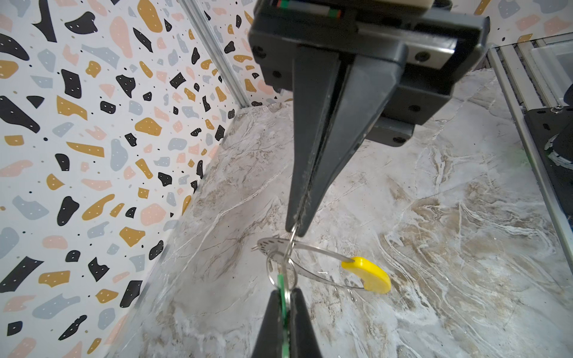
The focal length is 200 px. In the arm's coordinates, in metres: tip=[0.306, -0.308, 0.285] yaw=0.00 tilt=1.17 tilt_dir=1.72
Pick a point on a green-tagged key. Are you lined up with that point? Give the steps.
Green-tagged key: pixel (281, 288)
Going straight down, the gripper lands at: (345, 342)
Error right in the picture ≈ 0.003 m
Error up in the picture ≈ 0.004 m
Picture right, in the arm's axes = (cos(yaw), sin(yaw)) = (cos(0.00), sin(0.00)) = (1.000, 0.000)
Picture up, in the arm's axes = (-sin(yaw), cos(yaw)) = (0.000, 1.000)
Move = error right * picture right + error up * picture up = 0.003 * (1.000, 0.000) + 0.004 * (0.000, 1.000) = (0.003, 0.004) m
Goal = tip + move = (0.306, -0.308) + (0.003, 0.004) = (0.309, -0.304) m
Length of the move = sqrt(0.003^2 + 0.004^2) = 0.005 m
Lined up (within 0.02 m)? 0.005 < 0.02, so yes
